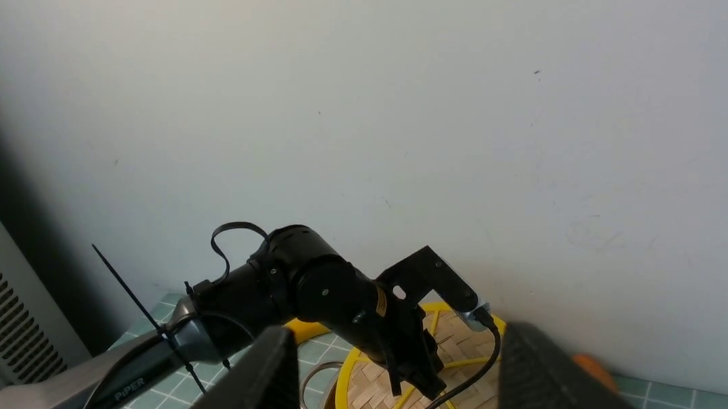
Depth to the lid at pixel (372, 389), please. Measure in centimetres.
71.9
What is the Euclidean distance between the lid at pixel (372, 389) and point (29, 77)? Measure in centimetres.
69.2
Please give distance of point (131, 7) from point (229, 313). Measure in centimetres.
46.8
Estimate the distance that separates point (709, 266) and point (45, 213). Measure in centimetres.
109.2
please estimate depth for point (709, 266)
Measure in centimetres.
62.0
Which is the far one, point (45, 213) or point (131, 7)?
point (45, 213)
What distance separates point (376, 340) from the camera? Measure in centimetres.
53.8
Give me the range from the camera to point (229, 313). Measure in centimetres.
48.0
